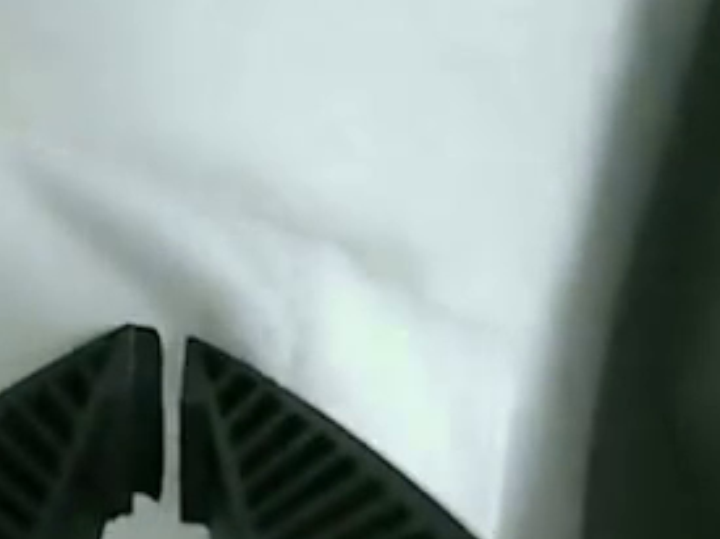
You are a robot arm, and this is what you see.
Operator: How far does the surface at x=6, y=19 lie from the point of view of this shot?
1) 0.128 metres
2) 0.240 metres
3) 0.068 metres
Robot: 1
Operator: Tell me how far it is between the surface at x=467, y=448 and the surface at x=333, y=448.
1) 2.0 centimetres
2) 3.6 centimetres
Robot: 2
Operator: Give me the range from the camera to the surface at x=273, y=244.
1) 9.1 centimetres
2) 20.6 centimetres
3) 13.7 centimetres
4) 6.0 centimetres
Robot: 3
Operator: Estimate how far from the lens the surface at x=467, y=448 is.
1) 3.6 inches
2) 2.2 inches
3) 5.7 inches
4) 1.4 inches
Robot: 3
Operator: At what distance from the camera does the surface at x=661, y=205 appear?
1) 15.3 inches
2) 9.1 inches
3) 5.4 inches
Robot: 3
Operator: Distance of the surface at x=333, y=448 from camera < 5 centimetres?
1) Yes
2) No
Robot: 2
